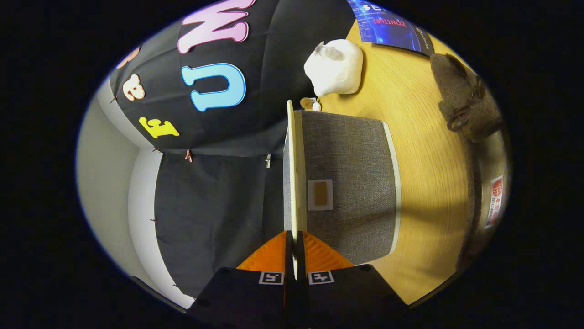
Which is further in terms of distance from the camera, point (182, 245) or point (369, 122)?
point (182, 245)

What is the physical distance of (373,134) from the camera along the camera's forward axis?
8.17 inches

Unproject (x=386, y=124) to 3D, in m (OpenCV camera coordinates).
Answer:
(0.165, -0.095, 0.223)

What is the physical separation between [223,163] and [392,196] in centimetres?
113.7

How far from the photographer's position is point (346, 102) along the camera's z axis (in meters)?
0.378

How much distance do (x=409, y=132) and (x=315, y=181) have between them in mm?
177

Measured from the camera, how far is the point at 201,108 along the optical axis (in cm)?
65.6

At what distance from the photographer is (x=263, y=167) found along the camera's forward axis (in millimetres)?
1074

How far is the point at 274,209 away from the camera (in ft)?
3.184

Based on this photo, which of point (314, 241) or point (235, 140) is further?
point (235, 140)

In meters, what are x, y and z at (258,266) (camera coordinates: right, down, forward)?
(-0.025, 0.072, 0.077)

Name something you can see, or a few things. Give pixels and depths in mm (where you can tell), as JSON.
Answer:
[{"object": "white shoe", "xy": [335, 67], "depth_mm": 227}, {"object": "storage box", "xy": [349, 183], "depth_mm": 180}, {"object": "brown shoe", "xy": [463, 98]}, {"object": "wooden table", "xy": [424, 173], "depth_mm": 152}]

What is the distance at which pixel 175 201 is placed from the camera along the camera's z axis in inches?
36.42

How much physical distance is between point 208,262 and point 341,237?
117.3 cm

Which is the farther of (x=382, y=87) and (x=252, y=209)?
(x=252, y=209)

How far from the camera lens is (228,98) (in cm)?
61.9

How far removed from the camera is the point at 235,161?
1.083 metres

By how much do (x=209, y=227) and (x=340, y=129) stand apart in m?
1.116
